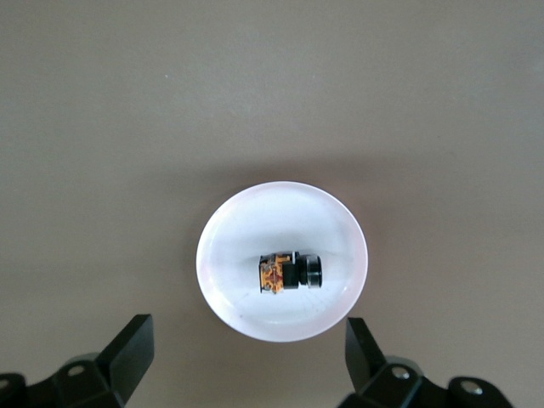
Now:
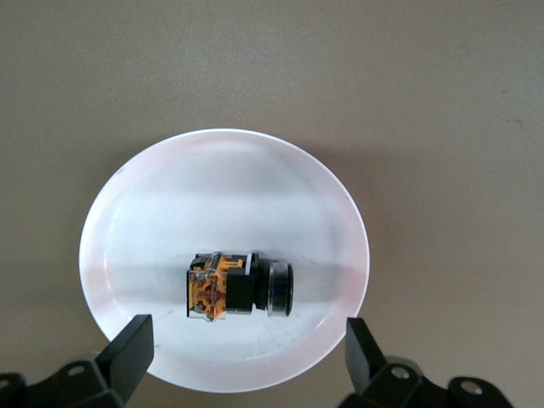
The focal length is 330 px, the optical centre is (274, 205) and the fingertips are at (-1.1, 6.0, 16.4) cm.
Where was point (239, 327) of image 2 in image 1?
[291, 299]
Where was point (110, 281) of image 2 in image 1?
[212, 277]
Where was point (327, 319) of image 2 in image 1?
[345, 290]
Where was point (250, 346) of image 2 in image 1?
[299, 311]
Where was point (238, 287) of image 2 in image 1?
[289, 272]
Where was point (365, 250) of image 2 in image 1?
[363, 245]
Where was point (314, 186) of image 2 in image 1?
[328, 208]
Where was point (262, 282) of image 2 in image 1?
[303, 268]
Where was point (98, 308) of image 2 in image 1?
[207, 294]
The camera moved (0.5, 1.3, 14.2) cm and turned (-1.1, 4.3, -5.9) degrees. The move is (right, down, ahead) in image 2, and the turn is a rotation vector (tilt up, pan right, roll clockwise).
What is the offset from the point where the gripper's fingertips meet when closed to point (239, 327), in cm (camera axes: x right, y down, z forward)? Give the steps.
In image 1: (291, 299)
Lens distortion: small
With the camera's turn undone = (291, 299) rotated by (1.1, -4.3, 5.9) degrees = (257, 292)
Parallax in y = 292 - 327 = -35 px
Pixels from centre = 292 - 205 = 87 px
Depth = (focal length · move down - pixels from centre · move ahead) / parallax = (330 · 1.3 - 87 · 14.2) / (-35) = (429 - 1235.4) / (-35) = -806.4 / (-35) = 23.0 cm
Right of the camera = (x - centre x) · depth / focal length = (239 - 274) · 23.0 / 330 = -2.4 cm
Down from the camera = (y - centre y) · depth / focal length = (327 - 205) · 23.0 / 330 = 8.5 cm
Offset = (right, down, depth) - fingertips = (-2.4, 8.5, 23.0) - (-1.1, 6.0, 16.4) = (-1.3, 2.5, 6.6) cm
Would closing now pinch that exact spot? no
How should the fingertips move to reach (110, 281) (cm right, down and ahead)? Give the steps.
In image 1: (212, 277)
Lens distortion: small
With the camera's turn undone = (212, 277) rotated by (1.1, -4.3, 5.9) degrees = (179, 264)
Parallax in x = 179 - 110 = 69 px
Pixels from centre = 179 - 274 = -95 px
Depth = (focal length · move right - pixels from centre · move ahead) / parallax = (330 · 0.5 - (-95) · 14.2) / 69 = (165 - (-1349)) / 69 = 1514 / 69 = 21.9 cm
Right of the camera = (x - centre x) · depth / focal length = (110 - 274) · 21.9 / 330 = -10.9 cm
Down from the camera = (y - centre y) · depth / focal length = (281 - 205) · 21.9 / 330 = 5.0 cm
Offset = (right, down, depth) - fingertips = (-10.9, 5.0, 21.9) - (-1.1, 6.0, 16.4) = (-9.8, -1.0, 5.5) cm
Would closing now pinch that exact spot? no
